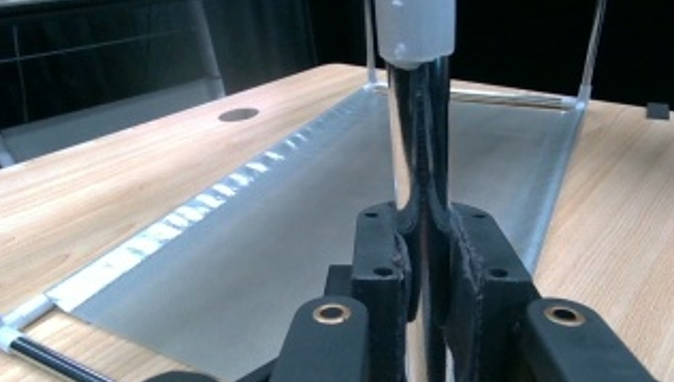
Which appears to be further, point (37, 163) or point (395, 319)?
point (37, 163)

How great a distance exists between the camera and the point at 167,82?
1.86 metres

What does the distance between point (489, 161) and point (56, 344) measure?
0.35 meters

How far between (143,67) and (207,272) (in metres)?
1.73

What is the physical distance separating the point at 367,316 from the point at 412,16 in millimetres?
50

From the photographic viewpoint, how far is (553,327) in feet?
0.21

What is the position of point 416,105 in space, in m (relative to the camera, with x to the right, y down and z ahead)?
(0.015, -0.016, 0.084)

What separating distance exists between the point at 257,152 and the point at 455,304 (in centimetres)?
42.0

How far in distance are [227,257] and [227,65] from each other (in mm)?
1720

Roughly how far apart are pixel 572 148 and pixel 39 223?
0.47 m

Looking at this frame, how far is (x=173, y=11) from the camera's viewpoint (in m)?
1.76

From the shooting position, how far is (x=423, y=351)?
3.68 inches

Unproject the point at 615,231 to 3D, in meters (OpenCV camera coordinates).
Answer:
(0.189, 0.027, 0.297)

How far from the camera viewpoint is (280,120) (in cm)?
57.5

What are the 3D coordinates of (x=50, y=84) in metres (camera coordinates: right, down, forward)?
(-0.993, -0.368, 1.715)

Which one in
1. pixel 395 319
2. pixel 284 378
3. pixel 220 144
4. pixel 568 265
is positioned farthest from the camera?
pixel 220 144

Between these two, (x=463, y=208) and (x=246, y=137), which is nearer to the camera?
(x=463, y=208)

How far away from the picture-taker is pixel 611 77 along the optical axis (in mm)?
1083

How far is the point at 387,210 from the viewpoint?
0.11 meters

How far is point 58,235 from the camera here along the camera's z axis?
0.38 m

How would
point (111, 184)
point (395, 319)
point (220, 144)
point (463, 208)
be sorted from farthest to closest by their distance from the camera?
1. point (220, 144)
2. point (111, 184)
3. point (463, 208)
4. point (395, 319)

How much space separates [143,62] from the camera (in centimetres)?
182.6

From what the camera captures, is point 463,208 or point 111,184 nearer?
point 463,208
